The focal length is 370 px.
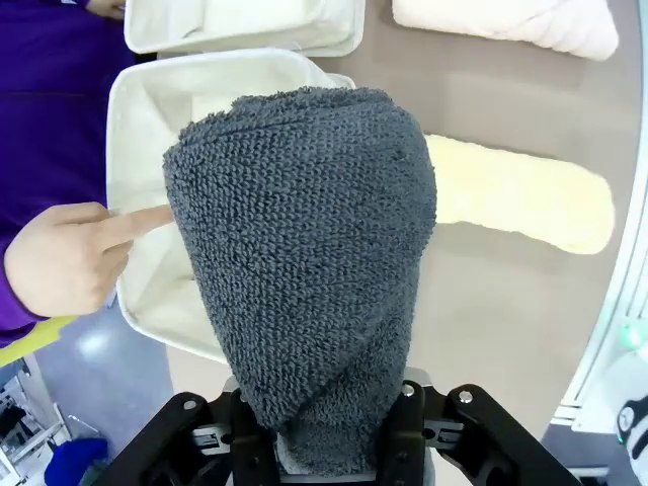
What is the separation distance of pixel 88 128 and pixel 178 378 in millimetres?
431

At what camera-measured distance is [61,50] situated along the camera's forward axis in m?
0.352

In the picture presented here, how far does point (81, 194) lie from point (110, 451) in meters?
2.850

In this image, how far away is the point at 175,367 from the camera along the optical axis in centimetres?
56.5

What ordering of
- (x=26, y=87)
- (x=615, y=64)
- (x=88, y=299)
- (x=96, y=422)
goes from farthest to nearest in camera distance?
(x=96, y=422) → (x=26, y=87) → (x=615, y=64) → (x=88, y=299)

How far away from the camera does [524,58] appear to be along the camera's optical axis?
0.975 ft

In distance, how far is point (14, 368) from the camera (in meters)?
2.473

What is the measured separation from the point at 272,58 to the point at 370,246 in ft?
0.750

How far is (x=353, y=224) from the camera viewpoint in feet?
0.260

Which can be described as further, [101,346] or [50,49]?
[101,346]

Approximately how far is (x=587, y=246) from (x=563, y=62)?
0.620 feet

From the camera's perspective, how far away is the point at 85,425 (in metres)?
2.323

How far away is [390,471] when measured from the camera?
74 mm

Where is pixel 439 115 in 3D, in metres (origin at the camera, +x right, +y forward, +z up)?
(0.118, 0.343, 0.135)

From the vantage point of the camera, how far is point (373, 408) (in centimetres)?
9.2

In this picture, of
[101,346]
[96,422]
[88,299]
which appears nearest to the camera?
[88,299]

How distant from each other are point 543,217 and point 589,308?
164 mm

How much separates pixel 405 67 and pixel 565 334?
1.152 ft

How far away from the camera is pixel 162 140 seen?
0.373 meters

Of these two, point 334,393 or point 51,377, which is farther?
point 51,377

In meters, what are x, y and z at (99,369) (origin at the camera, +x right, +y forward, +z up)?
(-1.416, 1.948, -0.761)

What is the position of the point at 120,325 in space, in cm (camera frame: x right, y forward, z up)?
(-108.9, 174.9, -41.2)

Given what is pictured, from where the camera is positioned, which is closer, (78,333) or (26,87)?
(26,87)
